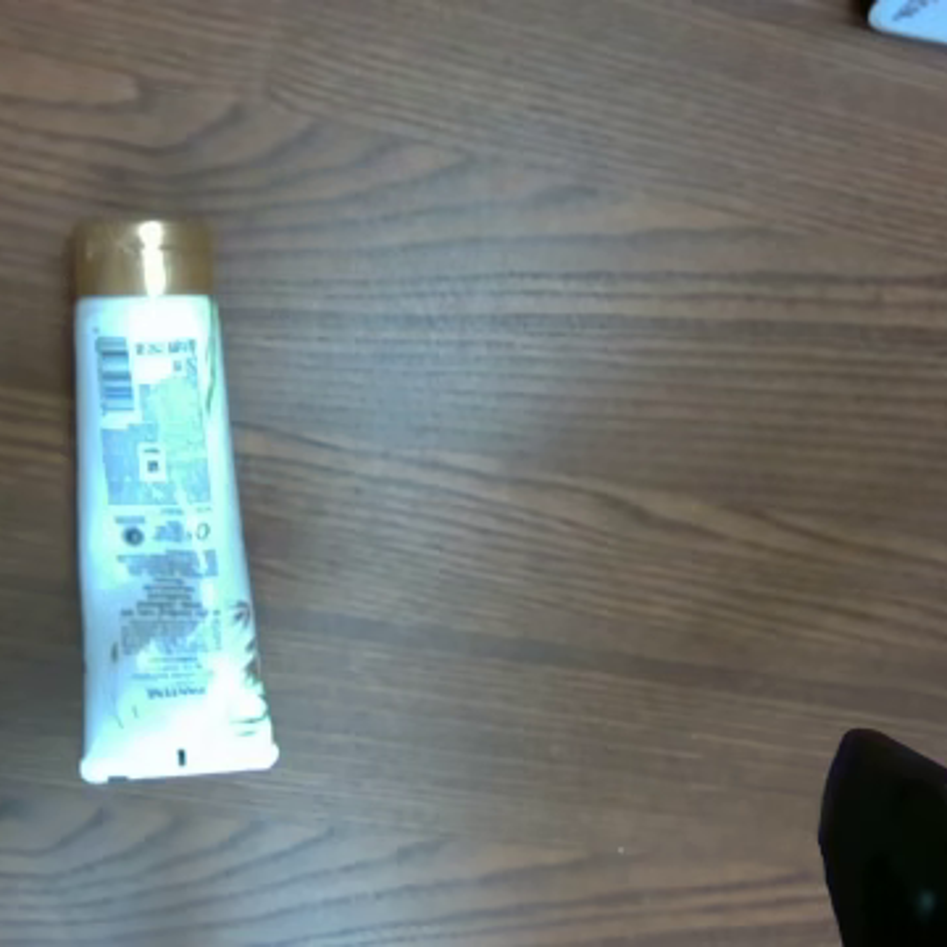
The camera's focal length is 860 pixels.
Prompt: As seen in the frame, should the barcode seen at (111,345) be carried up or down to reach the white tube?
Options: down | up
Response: down

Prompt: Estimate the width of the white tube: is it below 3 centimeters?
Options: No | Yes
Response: No

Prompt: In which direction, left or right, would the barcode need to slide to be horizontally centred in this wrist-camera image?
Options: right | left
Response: right

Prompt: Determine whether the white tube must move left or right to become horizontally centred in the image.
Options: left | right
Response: right

